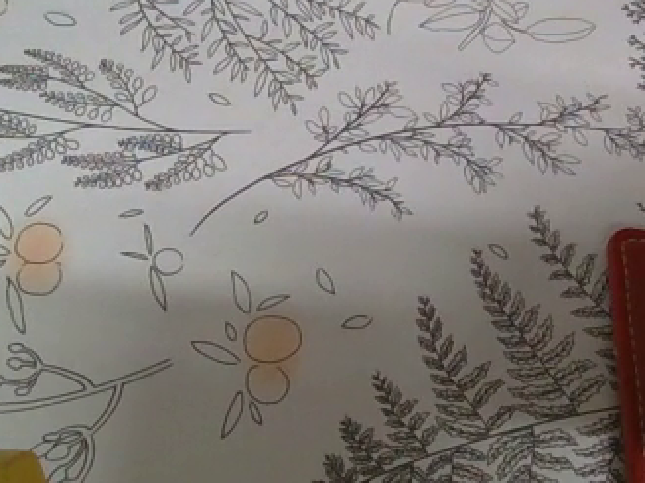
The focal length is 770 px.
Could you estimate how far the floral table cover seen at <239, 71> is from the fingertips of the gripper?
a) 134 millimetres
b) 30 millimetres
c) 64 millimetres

a

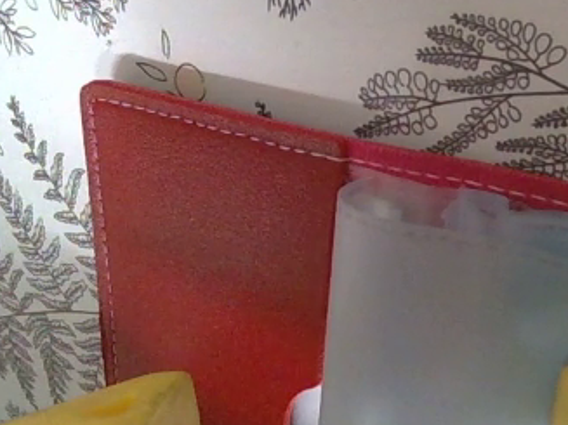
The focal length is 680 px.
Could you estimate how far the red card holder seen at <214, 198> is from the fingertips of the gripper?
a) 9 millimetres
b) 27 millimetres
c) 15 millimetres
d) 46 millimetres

d

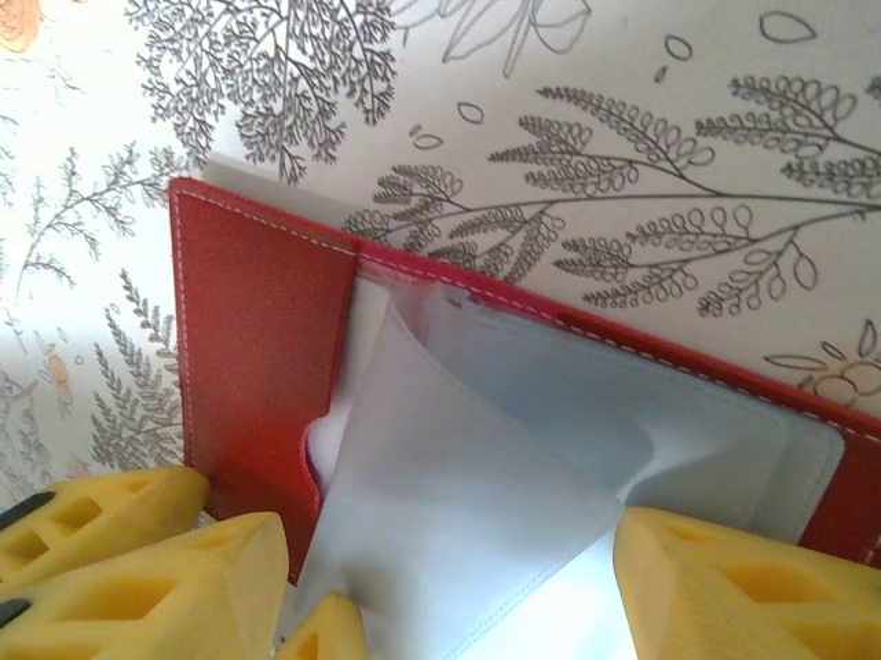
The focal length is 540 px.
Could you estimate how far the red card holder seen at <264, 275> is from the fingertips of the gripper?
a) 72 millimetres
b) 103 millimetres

a

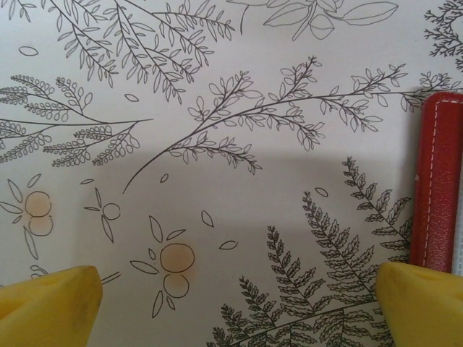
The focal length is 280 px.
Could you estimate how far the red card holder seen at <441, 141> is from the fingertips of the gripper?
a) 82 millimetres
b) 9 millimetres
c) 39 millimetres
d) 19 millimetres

a

